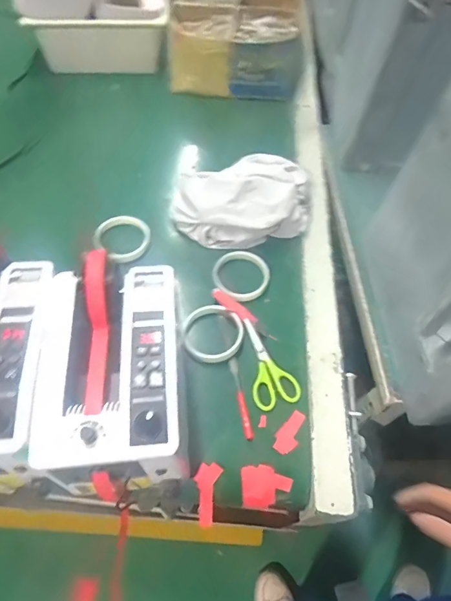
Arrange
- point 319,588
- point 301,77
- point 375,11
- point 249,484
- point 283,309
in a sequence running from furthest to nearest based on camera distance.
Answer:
point 319,588 > point 301,77 > point 375,11 > point 283,309 > point 249,484

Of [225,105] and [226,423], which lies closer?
[226,423]

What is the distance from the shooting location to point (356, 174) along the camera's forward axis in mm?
774

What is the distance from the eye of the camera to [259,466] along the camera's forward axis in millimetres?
494

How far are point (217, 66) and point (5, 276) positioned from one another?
2.071ft

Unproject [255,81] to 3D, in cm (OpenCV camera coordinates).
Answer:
(6.3, -45.8, 86.6)

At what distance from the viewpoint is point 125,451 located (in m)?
0.371

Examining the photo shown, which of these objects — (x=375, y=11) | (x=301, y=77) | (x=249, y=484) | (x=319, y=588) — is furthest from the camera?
(x=319, y=588)

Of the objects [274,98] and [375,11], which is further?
[274,98]

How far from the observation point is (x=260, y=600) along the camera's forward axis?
3.345 feet

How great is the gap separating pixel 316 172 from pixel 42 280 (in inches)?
21.83

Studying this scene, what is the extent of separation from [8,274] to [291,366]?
0.366 m

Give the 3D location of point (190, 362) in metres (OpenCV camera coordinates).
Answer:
(-0.048, 0.084, 0.563)

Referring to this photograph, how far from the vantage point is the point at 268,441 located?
0.516 metres

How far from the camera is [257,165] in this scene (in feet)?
2.247

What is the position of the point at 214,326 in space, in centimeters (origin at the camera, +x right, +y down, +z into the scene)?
(-1.5, 3.8, 60.0)

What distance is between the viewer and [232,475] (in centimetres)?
50.2

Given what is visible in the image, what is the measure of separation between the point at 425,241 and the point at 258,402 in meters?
0.326

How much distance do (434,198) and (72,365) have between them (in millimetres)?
485

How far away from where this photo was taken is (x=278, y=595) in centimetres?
101.3

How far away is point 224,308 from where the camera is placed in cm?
59.5

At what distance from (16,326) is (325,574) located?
104.3cm

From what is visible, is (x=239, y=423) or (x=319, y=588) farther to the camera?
(x=319, y=588)
